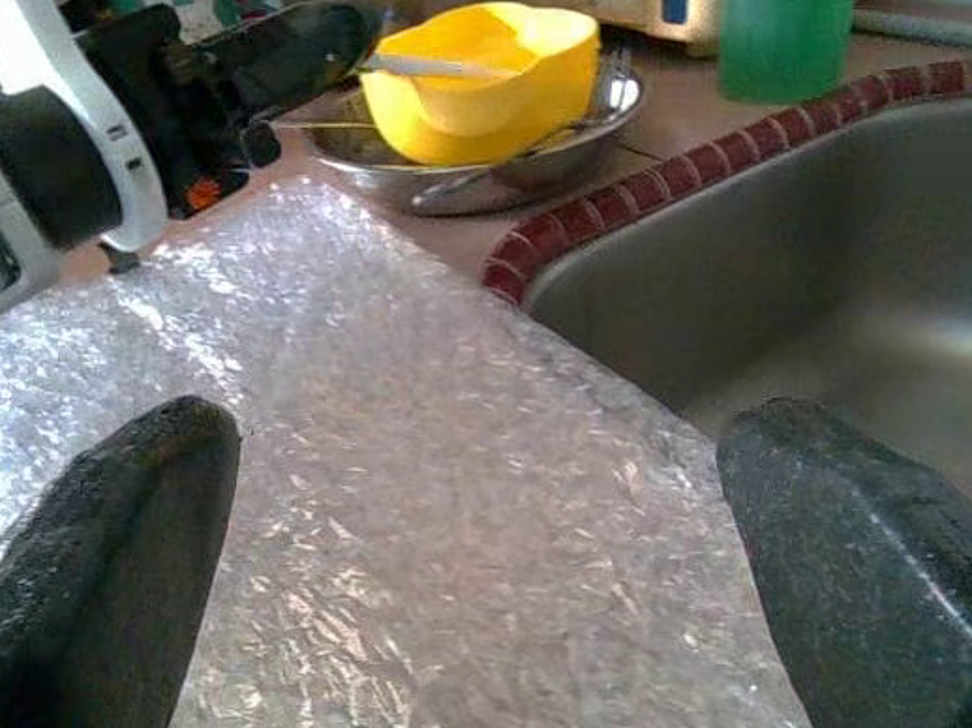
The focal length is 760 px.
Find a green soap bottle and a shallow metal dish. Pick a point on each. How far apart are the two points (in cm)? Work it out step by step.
Green soap bottle: pixel (789, 2), depth ≈ 34.9 cm
Shallow metal dish: pixel (359, 152), depth ≈ 35.1 cm
Gap across the image ≈ 21.2 cm
Depth gap = 35.1 - 34.9 = 0.2 cm
Total distance = sqrt(gap across the image^2 + depth gap^2) = sqrt(21.2^2 + 0.2^2) = 21.2 cm
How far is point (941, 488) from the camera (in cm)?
7.1
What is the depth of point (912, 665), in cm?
6.4
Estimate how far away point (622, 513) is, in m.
0.158
